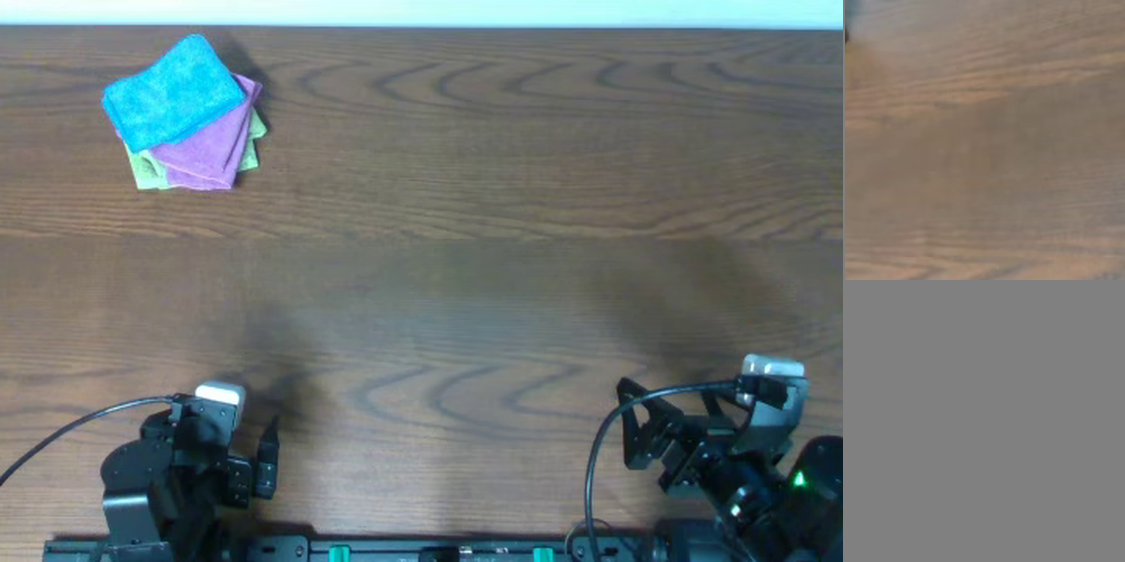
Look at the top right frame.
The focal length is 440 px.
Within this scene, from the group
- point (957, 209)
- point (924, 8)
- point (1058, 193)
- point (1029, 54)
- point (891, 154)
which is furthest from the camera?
point (924, 8)

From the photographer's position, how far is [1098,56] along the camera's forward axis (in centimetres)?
41.9

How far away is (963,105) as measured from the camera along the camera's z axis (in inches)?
19.04

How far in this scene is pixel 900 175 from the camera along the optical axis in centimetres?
48.1

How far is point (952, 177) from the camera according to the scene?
44.1cm

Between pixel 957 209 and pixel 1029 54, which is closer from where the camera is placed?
pixel 957 209

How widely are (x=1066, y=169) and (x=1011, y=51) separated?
6.67 inches

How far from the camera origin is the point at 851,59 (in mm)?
646

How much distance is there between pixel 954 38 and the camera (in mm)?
550

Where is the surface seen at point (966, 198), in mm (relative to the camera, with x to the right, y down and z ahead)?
(-16, 57, 419)

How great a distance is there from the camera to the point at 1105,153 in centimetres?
36.5

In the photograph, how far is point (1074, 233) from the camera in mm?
345

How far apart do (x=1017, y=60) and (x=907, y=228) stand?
0.21 metres

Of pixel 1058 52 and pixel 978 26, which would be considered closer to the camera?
pixel 1058 52

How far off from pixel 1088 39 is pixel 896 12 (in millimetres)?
321

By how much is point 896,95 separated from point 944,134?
4.40 inches

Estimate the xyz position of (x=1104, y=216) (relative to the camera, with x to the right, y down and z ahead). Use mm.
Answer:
(96, 61, 339)

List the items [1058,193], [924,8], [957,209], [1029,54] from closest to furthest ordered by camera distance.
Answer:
1. [1058,193]
2. [957,209]
3. [1029,54]
4. [924,8]

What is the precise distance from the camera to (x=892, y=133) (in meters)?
0.52

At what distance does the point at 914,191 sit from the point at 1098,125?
20.2cm

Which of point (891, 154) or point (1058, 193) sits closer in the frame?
point (1058, 193)

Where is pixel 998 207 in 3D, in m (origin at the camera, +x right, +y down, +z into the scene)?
(0.013, 0.061, 0.396)

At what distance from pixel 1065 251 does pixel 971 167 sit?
0.14m
